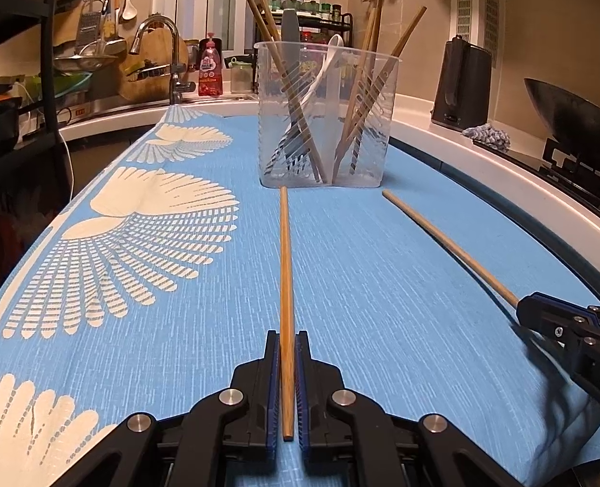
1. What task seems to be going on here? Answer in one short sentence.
Robot grippers seem to be picking up chopsticks, probably to put them in the clear container.
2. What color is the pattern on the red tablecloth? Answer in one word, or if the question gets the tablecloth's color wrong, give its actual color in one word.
Blue
3. Report the depth value at the blue cloth at (191,317).
About 14.6 cm
4. What distance is there between the blue cloth at (191,317) and the point at (326,65)?
About 25.4 cm
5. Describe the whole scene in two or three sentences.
A black robot gripper holds a wooden chopstick over a blue tablecloth with cream fan-like patterns, while another gripper at the right is at the end of a second chopstick. A clear plastic container of chopsticks and other utensils stands ahead. Behind it is a kitchen with a sink, a faucet and a wok on a stove.
6. Let me know the depth of the point at (326,65).
About 25.2 cm
